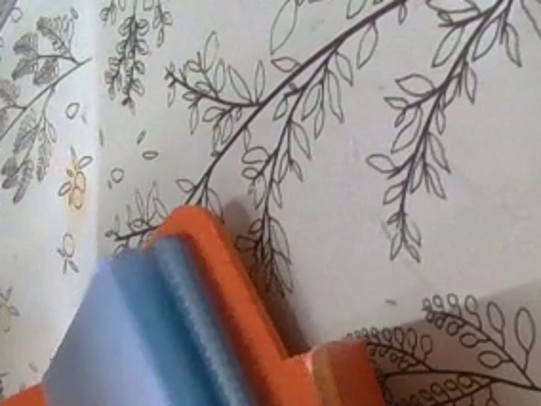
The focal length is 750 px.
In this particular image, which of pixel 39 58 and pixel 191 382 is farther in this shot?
pixel 39 58

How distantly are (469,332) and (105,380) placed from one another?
63mm

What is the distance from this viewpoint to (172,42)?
135 millimetres

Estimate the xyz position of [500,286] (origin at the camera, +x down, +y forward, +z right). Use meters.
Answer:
(0.010, 0.082, 0.026)

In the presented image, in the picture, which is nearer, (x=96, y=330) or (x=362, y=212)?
(x=362, y=212)

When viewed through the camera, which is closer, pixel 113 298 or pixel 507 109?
pixel 507 109

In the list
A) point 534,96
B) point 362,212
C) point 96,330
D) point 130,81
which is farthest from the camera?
point 130,81

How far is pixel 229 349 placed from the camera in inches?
4.30

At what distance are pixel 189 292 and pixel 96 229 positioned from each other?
0.193 feet

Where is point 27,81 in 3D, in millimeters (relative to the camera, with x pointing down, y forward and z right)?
(-29, 189, -57)

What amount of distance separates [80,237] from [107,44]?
0.043 metres

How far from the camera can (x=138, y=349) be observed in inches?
4.44

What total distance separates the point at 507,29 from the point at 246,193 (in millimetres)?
54

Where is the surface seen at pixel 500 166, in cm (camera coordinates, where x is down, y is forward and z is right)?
(-0.4, 8.1, 2.6)

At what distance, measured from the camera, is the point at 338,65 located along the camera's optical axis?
102 mm

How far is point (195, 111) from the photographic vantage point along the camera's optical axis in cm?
13.1

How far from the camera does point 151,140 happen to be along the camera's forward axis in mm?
144

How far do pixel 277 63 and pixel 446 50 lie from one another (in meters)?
0.032

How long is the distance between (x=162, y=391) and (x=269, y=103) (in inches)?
1.77

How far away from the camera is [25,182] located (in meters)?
0.196

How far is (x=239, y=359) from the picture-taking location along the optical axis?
109mm

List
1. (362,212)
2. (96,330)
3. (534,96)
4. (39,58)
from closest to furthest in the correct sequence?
(534,96) → (362,212) → (96,330) → (39,58)

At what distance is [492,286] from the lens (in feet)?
0.272
